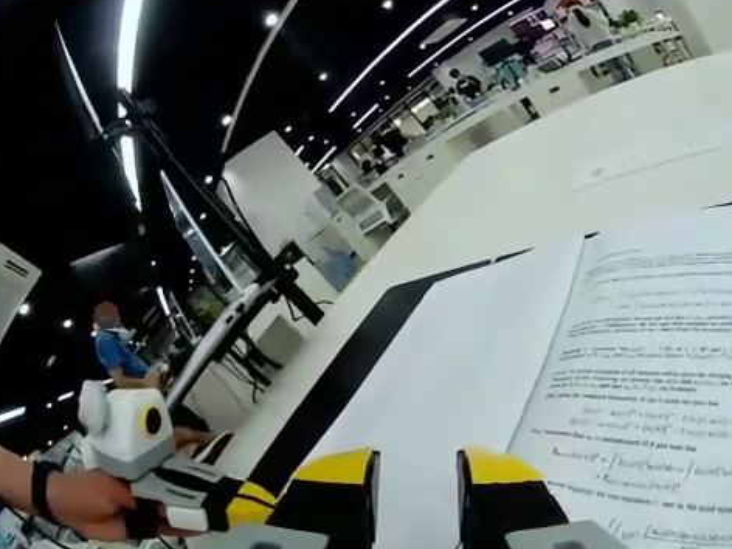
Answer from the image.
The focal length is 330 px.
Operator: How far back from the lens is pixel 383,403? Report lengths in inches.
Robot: 9.5in
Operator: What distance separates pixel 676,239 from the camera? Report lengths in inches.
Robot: 5.1in
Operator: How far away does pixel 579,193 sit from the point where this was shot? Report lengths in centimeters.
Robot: 28.4cm
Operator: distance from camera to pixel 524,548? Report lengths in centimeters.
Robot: 4.7cm
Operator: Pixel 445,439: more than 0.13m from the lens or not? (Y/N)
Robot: Y
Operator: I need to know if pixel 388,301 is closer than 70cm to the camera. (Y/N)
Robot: Y
